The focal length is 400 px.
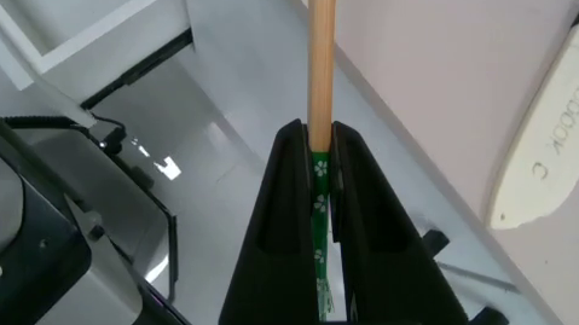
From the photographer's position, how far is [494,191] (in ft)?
0.687

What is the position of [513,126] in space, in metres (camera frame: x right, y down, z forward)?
(0.121, -0.020, 0.210)

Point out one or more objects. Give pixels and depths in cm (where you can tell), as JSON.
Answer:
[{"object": "chopsticks", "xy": [322, 24]}, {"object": "knife", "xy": [577, 119], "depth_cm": 20.5}]

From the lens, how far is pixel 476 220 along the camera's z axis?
0.217m

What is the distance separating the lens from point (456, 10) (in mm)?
207

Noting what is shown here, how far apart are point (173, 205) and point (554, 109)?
85.3 centimetres

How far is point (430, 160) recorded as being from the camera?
0.208 m

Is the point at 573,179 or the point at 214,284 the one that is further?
the point at 214,284

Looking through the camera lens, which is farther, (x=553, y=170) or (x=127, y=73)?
(x=127, y=73)

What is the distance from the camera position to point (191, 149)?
932 mm

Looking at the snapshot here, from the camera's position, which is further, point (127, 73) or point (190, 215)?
point (190, 215)

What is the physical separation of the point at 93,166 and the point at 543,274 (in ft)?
2.413

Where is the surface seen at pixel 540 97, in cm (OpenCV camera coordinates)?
(13.5, -3.5, 20.8)

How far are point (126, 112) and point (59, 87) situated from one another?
0.444 m

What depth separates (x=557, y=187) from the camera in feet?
0.683

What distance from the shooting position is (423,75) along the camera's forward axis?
205 millimetres

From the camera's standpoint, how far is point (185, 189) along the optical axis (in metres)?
0.934

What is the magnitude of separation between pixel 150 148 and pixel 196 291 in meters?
0.360
